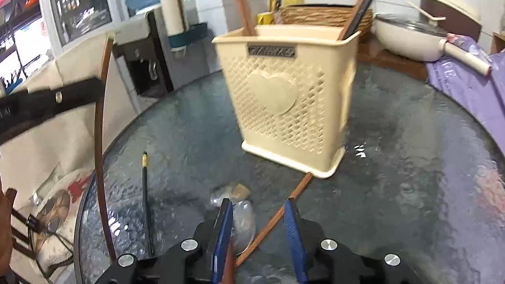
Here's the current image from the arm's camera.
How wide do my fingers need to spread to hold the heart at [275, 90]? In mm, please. 51 millimeters.
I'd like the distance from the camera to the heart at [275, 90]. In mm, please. 204 millimeters.
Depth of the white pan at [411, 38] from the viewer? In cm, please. 46.4 centimeters.
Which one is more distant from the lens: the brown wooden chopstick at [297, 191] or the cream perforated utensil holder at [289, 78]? The brown wooden chopstick.
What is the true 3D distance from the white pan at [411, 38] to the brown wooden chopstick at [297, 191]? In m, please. 0.619 meters.
